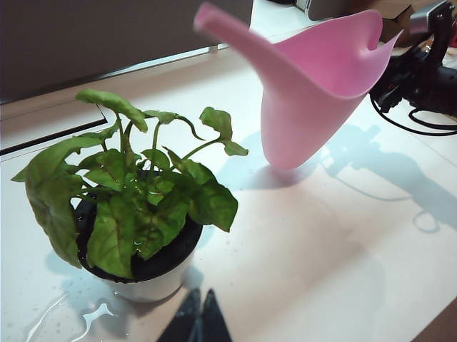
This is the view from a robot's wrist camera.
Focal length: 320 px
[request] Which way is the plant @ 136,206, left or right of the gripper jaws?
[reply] Left
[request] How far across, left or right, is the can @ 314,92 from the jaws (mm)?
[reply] Right by 97 millimetres
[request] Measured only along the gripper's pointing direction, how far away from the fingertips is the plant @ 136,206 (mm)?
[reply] Approx. 146 millimetres
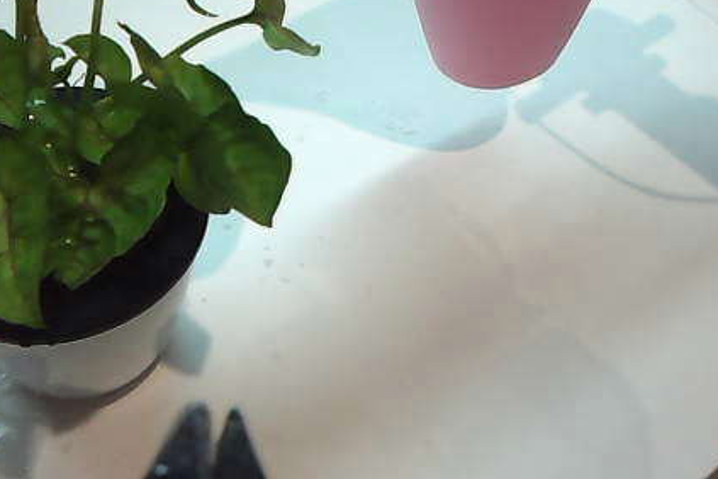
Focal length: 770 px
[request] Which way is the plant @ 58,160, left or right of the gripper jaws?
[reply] Left
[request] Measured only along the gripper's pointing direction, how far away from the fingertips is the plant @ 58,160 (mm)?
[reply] Approx. 160 millimetres
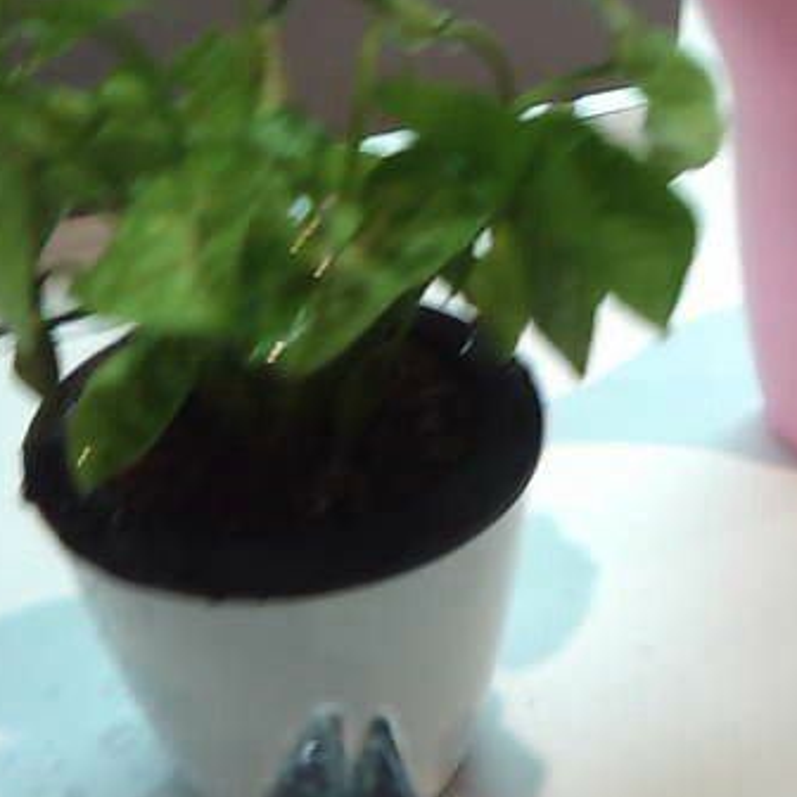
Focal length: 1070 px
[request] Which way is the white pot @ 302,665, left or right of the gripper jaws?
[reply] Left
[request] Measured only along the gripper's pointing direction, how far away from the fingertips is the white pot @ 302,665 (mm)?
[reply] Approx. 112 millimetres
